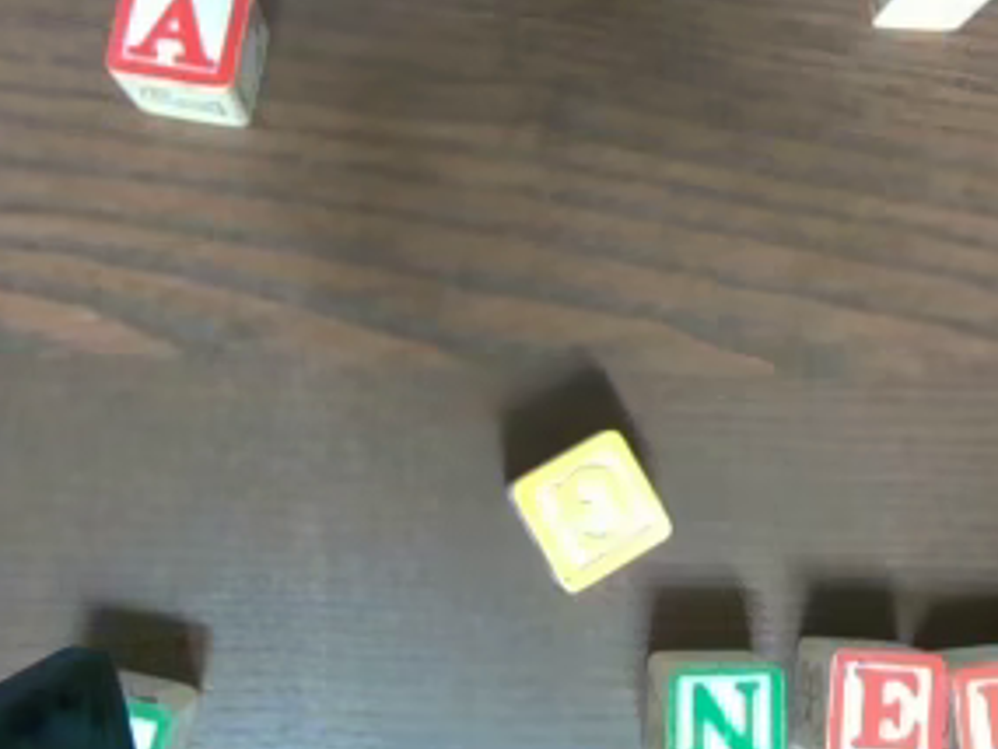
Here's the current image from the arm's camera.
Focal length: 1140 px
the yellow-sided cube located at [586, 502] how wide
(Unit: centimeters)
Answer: approximately 3.1 centimeters
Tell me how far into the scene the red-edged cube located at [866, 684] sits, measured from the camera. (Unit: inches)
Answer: approximately 11.2 inches
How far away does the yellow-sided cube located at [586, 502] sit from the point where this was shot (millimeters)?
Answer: approximately 279 millimeters
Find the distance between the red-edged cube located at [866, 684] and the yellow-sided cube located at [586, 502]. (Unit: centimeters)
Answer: approximately 8.4 centimeters
